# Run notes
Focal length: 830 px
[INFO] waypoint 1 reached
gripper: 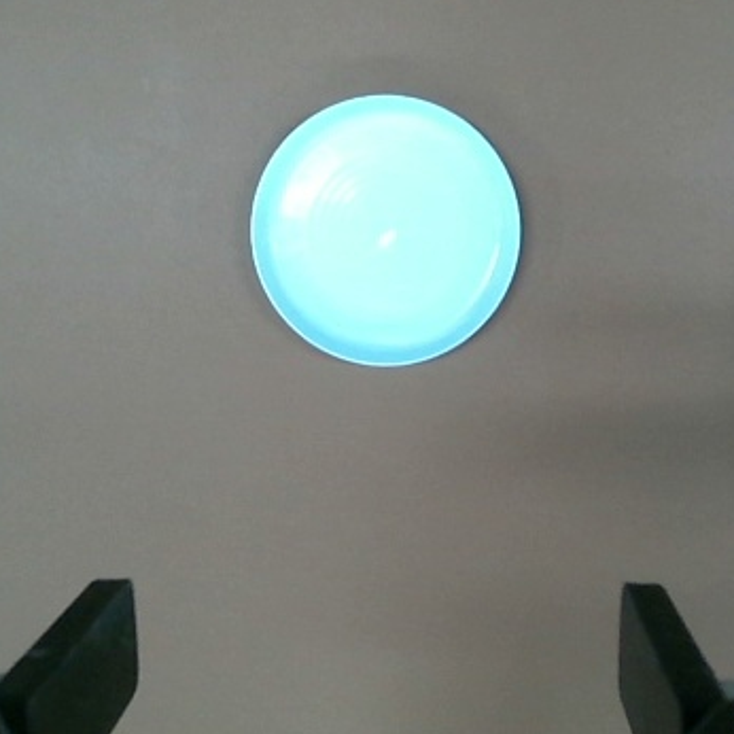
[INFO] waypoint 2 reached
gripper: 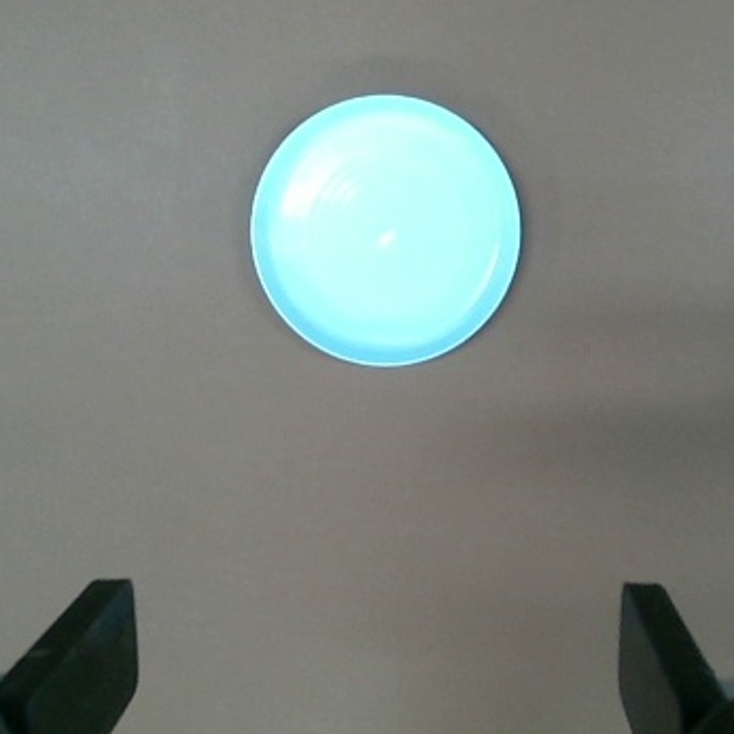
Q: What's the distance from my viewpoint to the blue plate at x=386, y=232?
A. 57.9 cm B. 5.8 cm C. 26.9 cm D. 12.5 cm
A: A. 57.9 cm
